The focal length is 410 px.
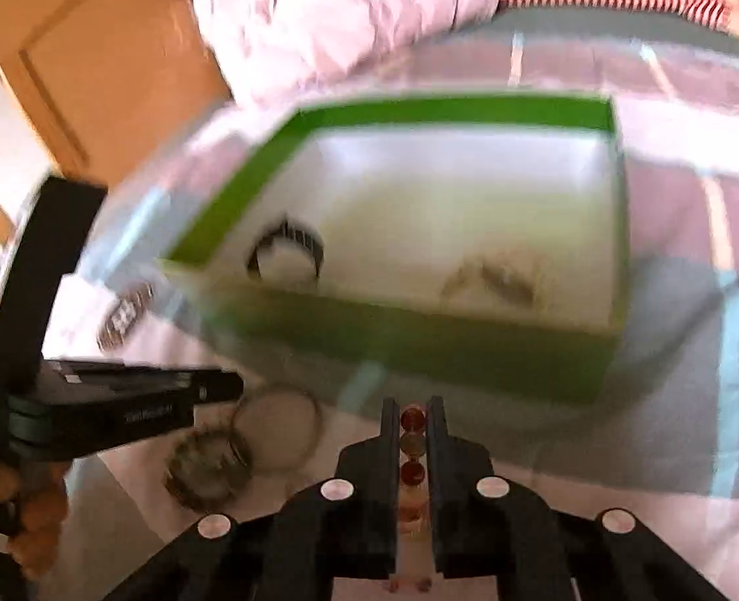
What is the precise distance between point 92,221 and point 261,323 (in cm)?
13.9

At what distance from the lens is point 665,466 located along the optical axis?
147mm

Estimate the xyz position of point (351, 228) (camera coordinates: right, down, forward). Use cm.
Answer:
(-1.5, -5.8, 32.9)

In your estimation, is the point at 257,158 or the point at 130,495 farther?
the point at 257,158

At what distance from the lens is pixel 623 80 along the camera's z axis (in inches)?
14.85

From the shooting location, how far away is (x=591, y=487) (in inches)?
6.21

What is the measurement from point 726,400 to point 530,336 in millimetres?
132

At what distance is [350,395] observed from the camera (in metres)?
0.234

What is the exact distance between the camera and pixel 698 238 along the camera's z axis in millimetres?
216

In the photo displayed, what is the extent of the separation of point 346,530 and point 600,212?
276 mm

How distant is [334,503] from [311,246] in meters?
0.199

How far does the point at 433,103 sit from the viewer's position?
300 millimetres

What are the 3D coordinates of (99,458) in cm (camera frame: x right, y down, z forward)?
(-22.6, 12.6, 26.2)

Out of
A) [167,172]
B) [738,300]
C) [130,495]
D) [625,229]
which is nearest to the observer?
[625,229]

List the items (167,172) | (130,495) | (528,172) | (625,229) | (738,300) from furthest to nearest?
(167,172) > (528,172) > (130,495) > (738,300) > (625,229)

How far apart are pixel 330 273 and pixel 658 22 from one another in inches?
32.51

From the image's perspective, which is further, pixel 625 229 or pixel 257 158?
pixel 257 158

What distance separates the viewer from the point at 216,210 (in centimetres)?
29.5

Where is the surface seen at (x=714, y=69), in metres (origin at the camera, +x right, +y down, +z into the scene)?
(0.475, -0.338, 0.347)

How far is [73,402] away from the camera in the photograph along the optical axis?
110 mm

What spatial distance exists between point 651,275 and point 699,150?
0.613 ft

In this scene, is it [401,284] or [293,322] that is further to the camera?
[401,284]

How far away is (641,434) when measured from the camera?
6.39 inches
